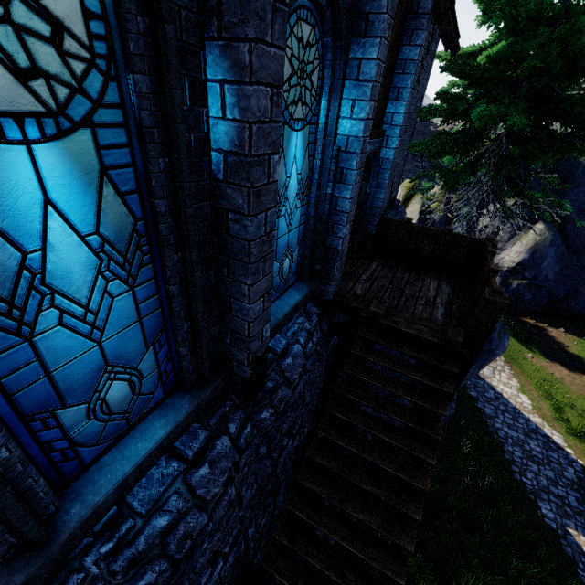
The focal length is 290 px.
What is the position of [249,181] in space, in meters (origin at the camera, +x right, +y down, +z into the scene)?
(-0.37, -0.94, 2.46)

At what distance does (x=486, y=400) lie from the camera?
14531mm

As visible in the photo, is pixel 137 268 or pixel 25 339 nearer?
pixel 25 339

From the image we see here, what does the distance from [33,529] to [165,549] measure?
1445mm

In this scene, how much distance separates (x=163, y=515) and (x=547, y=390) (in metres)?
19.6

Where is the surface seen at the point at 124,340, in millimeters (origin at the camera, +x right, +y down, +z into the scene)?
(-1394, 399, 2432)

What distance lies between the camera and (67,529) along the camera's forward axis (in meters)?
2.26

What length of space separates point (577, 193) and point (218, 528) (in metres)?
28.9

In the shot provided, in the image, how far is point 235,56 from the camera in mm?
2062

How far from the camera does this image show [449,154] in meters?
9.98

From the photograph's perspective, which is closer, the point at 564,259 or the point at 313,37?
the point at 313,37

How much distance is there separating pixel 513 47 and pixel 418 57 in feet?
24.0

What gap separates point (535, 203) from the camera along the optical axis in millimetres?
7500

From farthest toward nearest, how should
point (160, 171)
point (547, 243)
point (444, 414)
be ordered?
point (547, 243)
point (444, 414)
point (160, 171)

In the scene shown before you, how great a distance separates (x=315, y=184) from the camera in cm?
468

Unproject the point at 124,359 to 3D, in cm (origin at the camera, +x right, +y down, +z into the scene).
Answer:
(-143, 57, 250)

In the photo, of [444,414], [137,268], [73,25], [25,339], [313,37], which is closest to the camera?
[73,25]

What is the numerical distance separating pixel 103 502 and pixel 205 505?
132cm

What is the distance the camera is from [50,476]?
7.32 ft

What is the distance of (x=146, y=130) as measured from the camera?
1.96 metres

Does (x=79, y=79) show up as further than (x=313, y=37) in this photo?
No

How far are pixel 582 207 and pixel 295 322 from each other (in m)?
26.1

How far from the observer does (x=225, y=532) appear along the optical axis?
397 centimetres
